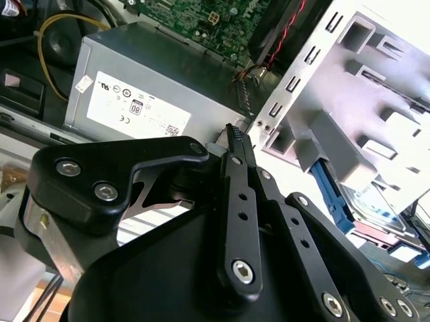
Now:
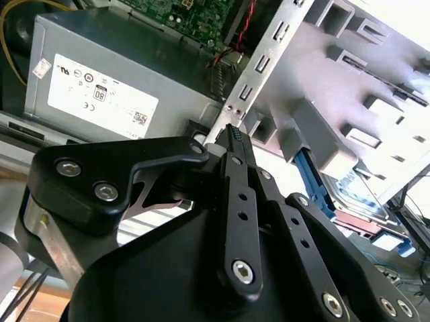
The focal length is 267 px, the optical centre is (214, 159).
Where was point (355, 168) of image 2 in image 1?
[371, 179]
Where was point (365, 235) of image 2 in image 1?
[382, 246]
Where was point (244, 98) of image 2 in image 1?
[273, 115]
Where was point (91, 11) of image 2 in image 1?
[122, 27]
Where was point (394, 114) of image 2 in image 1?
[411, 127]
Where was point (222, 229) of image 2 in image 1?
on the gripper
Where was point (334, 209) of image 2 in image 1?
[353, 220]
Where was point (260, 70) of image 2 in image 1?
[290, 90]
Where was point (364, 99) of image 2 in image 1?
[381, 112]
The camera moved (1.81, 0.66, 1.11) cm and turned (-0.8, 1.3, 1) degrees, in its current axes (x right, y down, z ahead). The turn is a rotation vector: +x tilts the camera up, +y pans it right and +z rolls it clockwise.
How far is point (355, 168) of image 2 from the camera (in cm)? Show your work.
Same point in image 1: (371, 179)
Lens distortion: small
With the camera's turn undone = (371, 179) rotated by (0.8, -1.3, -1) degrees = (363, 172)
Parallax in x = 363 − 355 = 8 px, too small to triangulate
Depth ≈ 37.1 cm
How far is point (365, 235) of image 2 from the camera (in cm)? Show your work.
Same point in image 1: (382, 246)
Lens distortion: small
With the camera's turn undone = (382, 246) rotated by (0.8, -1.3, -1) degrees = (374, 238)
Parallax in x = 374 − 365 = 9 px, too small to triangulate
Depth ≈ 28.9 cm
